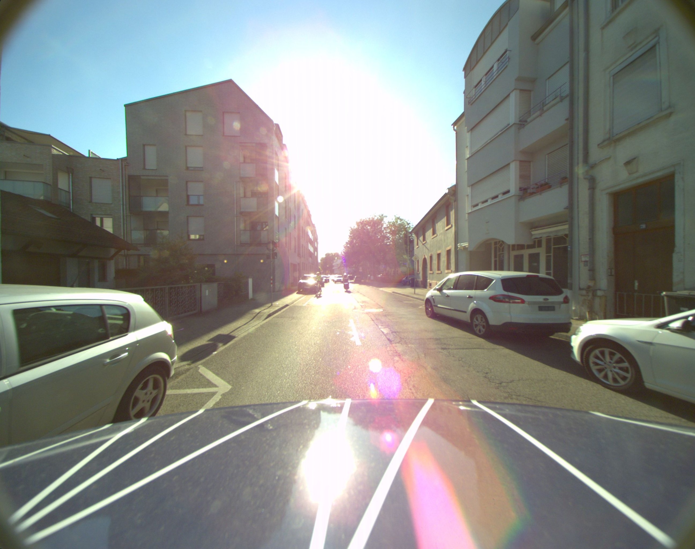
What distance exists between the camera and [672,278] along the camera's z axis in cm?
533

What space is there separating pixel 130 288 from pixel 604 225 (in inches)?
775

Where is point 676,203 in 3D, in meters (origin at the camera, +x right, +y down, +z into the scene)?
(6.99, -1.57, 5.22)

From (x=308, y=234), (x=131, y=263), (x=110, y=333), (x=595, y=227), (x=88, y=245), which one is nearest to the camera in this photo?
(x=110, y=333)

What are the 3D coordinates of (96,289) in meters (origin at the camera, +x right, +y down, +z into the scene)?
(-13.39, 0.66, 12.98)

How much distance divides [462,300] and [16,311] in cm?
738

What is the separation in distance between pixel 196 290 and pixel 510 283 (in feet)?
32.5

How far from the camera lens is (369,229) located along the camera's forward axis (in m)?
59.4

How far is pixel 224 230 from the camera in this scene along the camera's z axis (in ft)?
66.2

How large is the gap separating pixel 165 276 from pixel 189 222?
10.1 metres

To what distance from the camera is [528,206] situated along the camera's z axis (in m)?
9.05

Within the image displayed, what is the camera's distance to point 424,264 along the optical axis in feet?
84.2

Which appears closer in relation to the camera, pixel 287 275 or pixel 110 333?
pixel 110 333

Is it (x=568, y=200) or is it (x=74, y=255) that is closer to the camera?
(x=568, y=200)

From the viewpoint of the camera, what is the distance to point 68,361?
83.2 inches

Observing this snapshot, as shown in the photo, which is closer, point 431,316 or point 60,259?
point 431,316

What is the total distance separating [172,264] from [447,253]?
16388mm

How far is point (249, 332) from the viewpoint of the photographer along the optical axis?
7398 mm

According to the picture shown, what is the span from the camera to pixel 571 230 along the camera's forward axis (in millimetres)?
7415

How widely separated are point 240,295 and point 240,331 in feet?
19.3

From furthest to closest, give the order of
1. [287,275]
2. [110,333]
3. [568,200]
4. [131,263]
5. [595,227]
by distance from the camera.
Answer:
[287,275] → [131,263] → [568,200] → [595,227] → [110,333]

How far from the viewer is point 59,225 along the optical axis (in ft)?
37.8

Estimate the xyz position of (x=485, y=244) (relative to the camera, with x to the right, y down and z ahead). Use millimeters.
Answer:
(8200, -1939, 14676)
